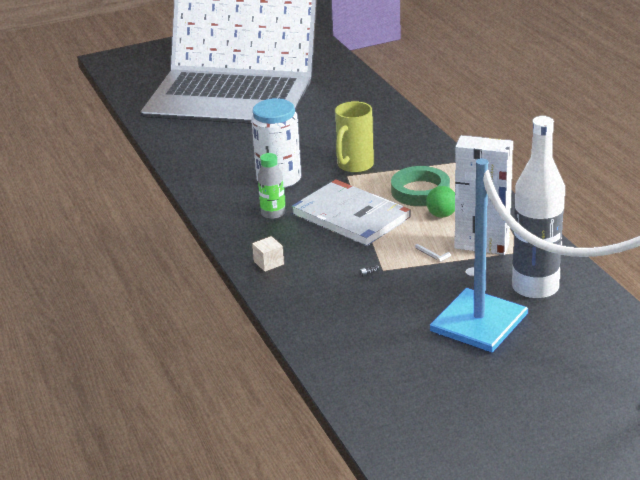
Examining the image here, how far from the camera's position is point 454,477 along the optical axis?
1754 millimetres

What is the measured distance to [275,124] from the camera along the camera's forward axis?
2.366 metres

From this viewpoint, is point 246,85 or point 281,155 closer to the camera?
point 281,155

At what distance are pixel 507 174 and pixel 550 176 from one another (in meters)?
0.140

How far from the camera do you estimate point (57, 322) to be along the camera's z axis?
349.3 centimetres

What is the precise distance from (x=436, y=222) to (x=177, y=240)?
1.632 m

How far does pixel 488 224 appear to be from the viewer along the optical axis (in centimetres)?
218.7

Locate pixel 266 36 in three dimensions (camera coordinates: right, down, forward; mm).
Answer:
(-117, -445, 2837)

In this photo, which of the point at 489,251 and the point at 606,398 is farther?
the point at 489,251

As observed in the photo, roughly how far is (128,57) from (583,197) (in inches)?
61.85

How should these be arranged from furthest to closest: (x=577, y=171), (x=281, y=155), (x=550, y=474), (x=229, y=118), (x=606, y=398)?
(x=577, y=171) > (x=229, y=118) > (x=281, y=155) > (x=606, y=398) > (x=550, y=474)

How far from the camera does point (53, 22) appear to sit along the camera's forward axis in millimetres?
5277

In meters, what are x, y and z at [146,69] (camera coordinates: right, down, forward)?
(-0.391, -0.384, 2.923)

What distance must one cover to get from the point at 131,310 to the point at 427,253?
1489 mm

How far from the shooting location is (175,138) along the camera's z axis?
8.636 feet

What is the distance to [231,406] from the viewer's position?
3.158 metres

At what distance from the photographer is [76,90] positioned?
472.3cm

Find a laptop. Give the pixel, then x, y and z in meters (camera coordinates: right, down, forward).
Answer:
[235,58], at (-0.186, -0.399, 2.855)
